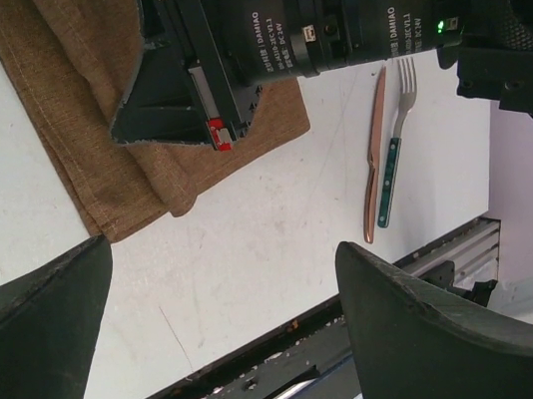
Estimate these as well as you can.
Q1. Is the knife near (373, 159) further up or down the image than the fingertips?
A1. Up.

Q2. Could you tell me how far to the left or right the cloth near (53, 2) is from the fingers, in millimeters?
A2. Left: 103 millimeters.

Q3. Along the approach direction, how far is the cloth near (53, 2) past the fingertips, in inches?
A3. Approximately 7.0 inches.

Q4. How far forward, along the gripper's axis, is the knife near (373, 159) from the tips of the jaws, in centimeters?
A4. Approximately 28.9 centimeters.

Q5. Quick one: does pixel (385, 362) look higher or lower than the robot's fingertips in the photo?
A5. Lower.

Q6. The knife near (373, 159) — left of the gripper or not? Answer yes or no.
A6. No.

